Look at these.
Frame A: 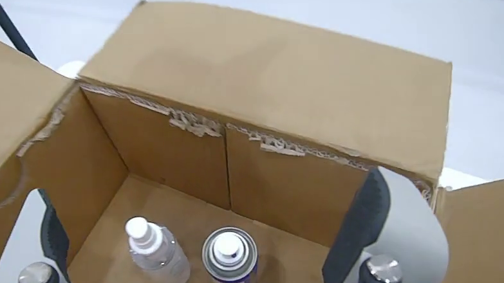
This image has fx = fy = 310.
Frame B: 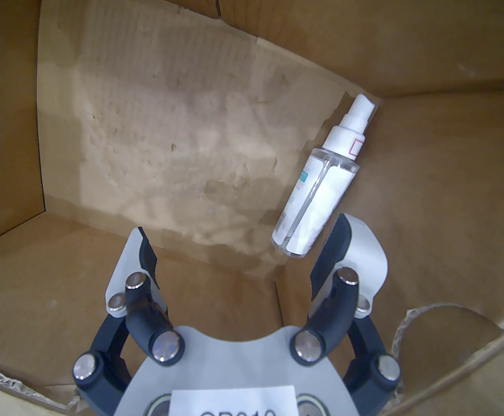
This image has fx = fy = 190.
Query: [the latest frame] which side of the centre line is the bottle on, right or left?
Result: right
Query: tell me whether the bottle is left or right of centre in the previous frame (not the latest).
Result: left
